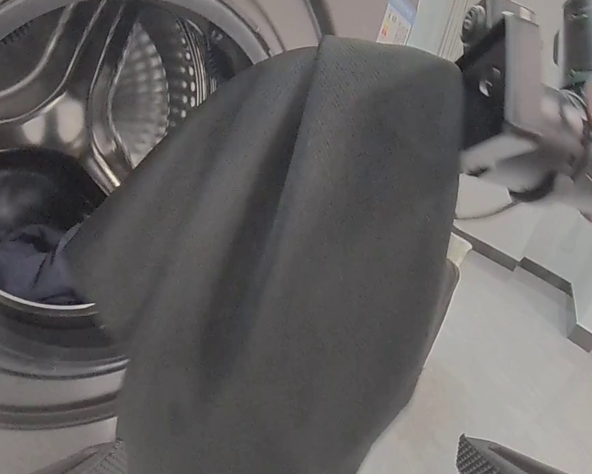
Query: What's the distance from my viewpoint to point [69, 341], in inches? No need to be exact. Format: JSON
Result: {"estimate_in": 11}
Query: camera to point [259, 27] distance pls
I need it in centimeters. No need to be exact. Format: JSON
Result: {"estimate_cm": 26}
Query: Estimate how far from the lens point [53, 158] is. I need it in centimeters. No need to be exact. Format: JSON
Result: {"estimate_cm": 42}
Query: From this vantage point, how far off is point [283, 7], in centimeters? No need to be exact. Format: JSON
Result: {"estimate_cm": 26}
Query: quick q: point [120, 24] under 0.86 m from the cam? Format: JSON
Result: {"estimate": true}
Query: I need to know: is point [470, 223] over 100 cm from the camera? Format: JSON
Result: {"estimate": true}
